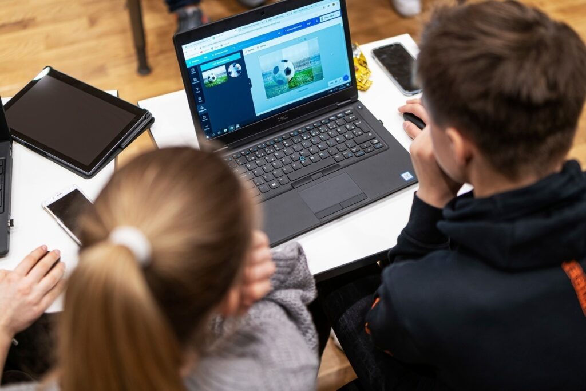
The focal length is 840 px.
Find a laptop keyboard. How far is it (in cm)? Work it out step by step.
Pixel: (304, 154)
Endpoints: (240, 175), (372, 131)
Size in pixels = sqrt((372 - 240)**2 + (175 - 131)**2) = 139 px
Actual size ~ 26.9 cm
Distance from the camera = focal length * actual size / size in pixels = 840 * 26.9 / 139 = 162.6 cm
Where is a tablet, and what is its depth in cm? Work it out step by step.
Pixel: (74, 122)
Endpoints: (4, 105), (137, 136)
Size in pixels = sqrt((137 - 4)**2 + (136 - 105)**2) = 137 px
Actual size ~ 27.1 cm
Distance from the camera = focal length * actual size / size in pixels = 840 * 27.1 / 137 = 166.2 cm
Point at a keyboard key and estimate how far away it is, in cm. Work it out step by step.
Pixel: (311, 169)
Endpoints: (289, 178), (333, 160)
Size in pixels = sqrt((333 - 289)**2 + (178 - 160)**2) = 48 px
Actual size ~ 9.2 cm
Distance from the camera = focal length * actual size / size in pixels = 840 * 9.2 / 48 = 161.0 cm
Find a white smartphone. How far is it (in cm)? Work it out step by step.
Pixel: (68, 209)
Endpoints: (66, 188), (75, 242)
Size in pixels = sqrt((75 - 66)**2 + (242 - 188)**2) = 55 px
Actual size ~ 10.2 cm
Distance from the camera = focal length * actual size / size in pixels = 840 * 10.2 / 55 = 155.8 cm
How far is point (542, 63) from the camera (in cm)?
121.5
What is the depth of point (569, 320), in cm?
125.4
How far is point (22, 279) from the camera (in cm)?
145.3
